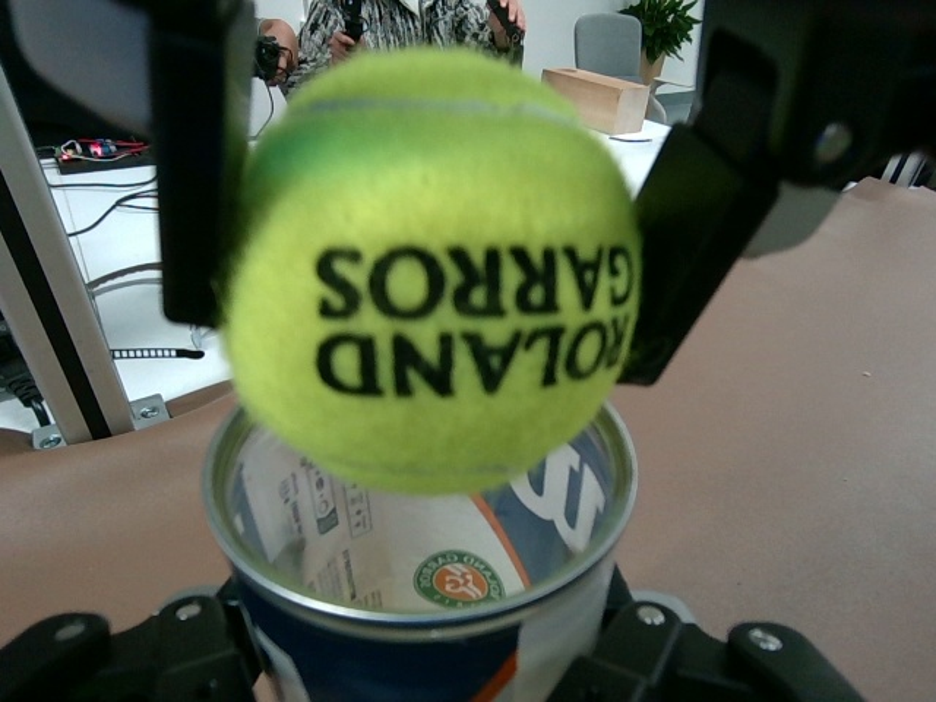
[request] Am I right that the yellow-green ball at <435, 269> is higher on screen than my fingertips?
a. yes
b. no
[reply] a.
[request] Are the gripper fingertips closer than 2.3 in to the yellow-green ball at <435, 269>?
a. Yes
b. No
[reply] b.
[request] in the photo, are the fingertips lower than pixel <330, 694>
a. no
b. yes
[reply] a.
